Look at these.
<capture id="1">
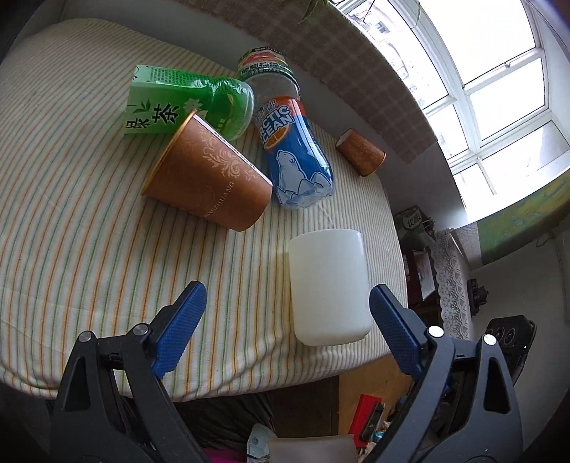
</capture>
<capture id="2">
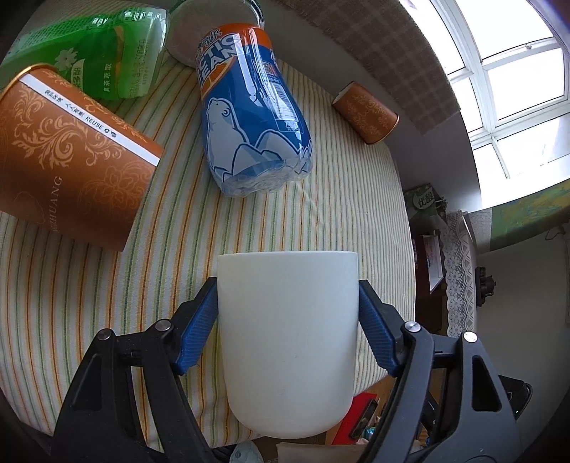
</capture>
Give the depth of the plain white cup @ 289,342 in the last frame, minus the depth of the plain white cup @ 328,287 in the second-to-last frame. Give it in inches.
-4
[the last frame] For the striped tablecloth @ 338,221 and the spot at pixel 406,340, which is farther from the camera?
striped tablecloth @ 338,221
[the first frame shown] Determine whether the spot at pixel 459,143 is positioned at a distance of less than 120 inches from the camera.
Yes.
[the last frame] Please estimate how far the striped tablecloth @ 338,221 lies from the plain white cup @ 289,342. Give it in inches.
6
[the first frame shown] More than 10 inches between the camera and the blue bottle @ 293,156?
No.
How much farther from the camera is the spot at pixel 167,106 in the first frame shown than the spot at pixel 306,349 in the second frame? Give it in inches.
2
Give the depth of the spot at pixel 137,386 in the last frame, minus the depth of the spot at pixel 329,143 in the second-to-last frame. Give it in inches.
-13
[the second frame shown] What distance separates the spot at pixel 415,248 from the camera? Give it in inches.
24
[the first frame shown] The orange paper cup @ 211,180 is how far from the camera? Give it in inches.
5
